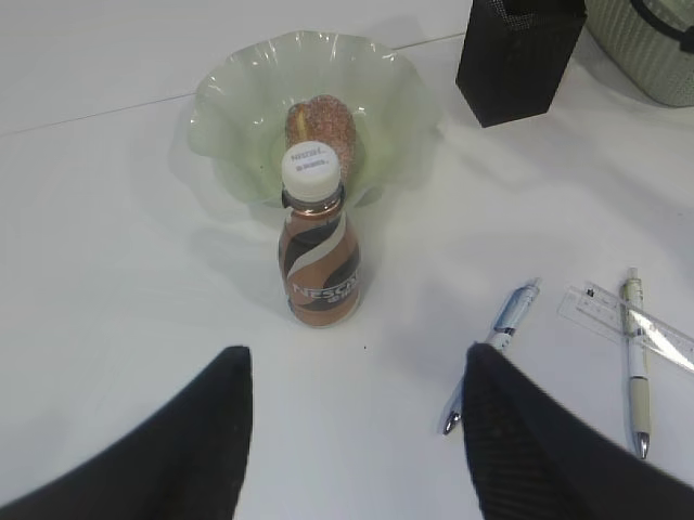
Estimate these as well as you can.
**Sideways adjustment for the pen holder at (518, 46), in inches? Answer in JSON. Positive means right.**
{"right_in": 5.4}

**How far away from the fingertips is the bottle at (319, 248), in inches? Answer in JSON.**
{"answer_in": 8.2}

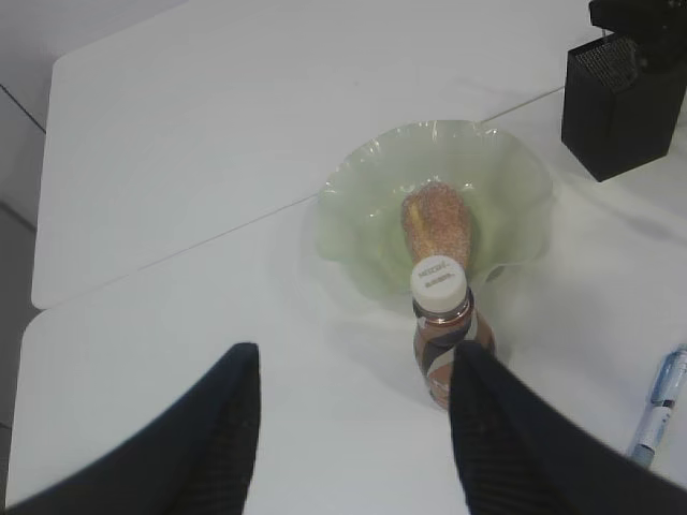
**Sideways adjustment for the pen holder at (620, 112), in inches? Answer in JSON. Use signs: + is right.**
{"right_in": 8.9}

**How far away from the fingertips is the blue-grey pen, in inches? Answer in JSON.**
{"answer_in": 13.6}

